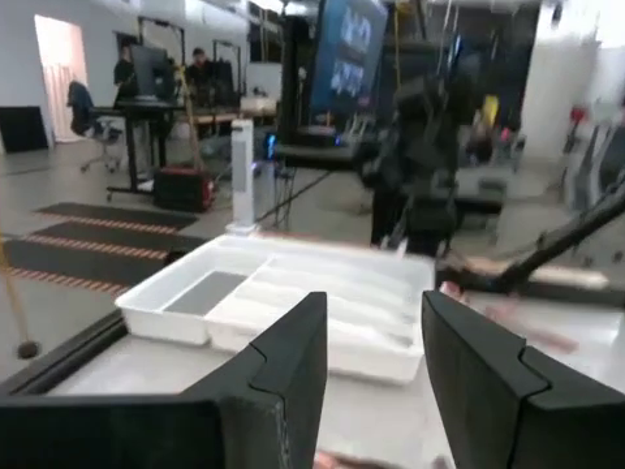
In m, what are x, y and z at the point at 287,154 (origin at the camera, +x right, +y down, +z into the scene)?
(-0.079, -0.256, 1.360)

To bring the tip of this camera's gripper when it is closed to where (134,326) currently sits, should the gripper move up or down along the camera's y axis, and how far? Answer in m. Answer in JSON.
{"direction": "down", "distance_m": 0.098}

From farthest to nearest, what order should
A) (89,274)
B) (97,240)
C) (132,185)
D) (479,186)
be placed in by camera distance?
(132,185) > (97,240) > (89,274) > (479,186)

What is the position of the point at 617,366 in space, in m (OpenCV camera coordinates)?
(0.392, 0.170, 0.507)

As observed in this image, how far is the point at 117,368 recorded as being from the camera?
0.494 m

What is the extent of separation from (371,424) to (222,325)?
8.15 inches

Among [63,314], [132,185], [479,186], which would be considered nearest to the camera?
[479,186]

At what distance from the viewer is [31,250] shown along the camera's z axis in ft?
10.074

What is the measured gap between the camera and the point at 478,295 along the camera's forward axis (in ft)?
2.302

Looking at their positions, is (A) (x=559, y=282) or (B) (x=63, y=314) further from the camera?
(B) (x=63, y=314)

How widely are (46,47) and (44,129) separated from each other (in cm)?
104.2

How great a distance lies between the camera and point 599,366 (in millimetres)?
507

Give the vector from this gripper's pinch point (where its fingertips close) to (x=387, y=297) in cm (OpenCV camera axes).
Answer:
(9.5, 7.4, 51.8)

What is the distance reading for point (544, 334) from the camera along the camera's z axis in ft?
1.911

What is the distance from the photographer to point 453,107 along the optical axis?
0.559 m

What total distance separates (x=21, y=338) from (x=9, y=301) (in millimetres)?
446

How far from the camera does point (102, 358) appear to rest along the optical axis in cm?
50.9

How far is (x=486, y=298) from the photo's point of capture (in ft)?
2.267

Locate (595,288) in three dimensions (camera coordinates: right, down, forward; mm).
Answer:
(502, 96, 707)

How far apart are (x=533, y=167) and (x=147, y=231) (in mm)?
4401

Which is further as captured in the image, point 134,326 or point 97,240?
point 97,240

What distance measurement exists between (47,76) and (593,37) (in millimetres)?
6683

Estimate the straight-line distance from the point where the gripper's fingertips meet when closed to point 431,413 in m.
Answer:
0.378

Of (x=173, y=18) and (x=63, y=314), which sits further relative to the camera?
(x=173, y=18)

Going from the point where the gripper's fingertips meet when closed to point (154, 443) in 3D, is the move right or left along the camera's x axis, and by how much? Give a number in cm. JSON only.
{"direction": "left", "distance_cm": 3.2}

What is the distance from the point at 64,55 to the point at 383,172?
6462 millimetres

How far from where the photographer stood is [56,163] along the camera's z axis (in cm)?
580.1
